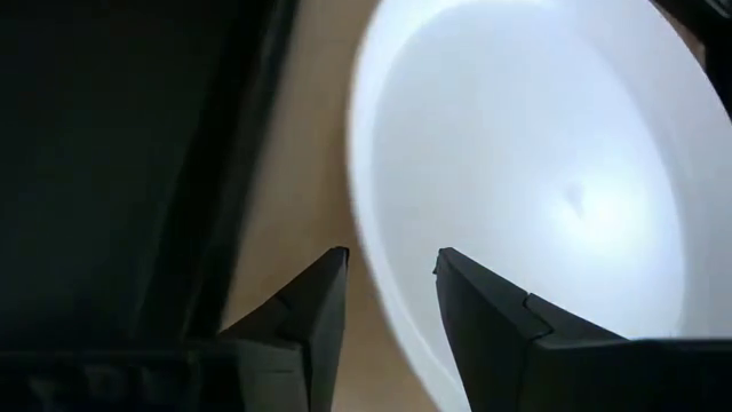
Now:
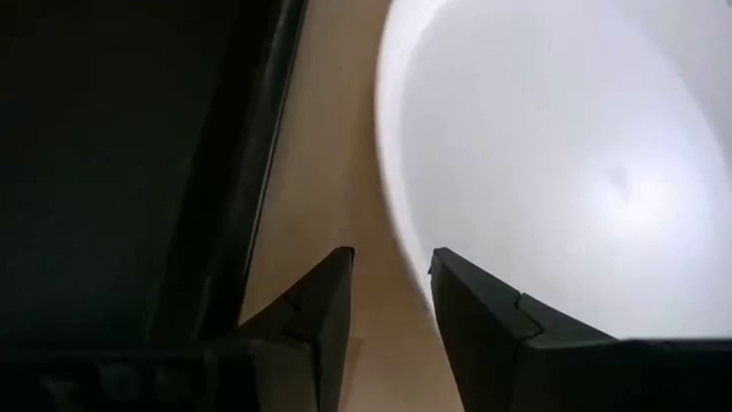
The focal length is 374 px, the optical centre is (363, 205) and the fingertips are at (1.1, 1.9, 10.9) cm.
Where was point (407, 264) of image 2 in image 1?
[370, 272]
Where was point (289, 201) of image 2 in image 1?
[267, 211]
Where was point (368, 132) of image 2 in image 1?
[339, 146]
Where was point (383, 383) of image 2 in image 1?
[355, 389]
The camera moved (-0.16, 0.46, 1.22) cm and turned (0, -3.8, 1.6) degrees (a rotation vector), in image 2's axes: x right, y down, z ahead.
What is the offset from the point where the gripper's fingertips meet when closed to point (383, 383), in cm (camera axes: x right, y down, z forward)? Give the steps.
In image 1: (355, 389)
Lens distortion: small
Without the rotation = (355, 389) rotated by (0, 3.8, -1.6) degrees = (385, 389)
Parallax in y = 389 - 383 = 6 px, too small to triangulate
Estimated depth ≈ 11.8 cm
Right of the camera = (x - centre x) · depth / focal length = (383 - 363) · 11.8 / 374 = 0.6 cm
Down from the camera = (y - centre y) · depth / focal length = (383 - 205) · 11.8 / 374 = 5.6 cm
From the fingertips = (right, down, depth) - fingertips = (0.6, 5.6, 11.8) - (1.1, 1.9, 10.9) = (-0.5, 3.7, 0.9) cm
Between the fingers? no
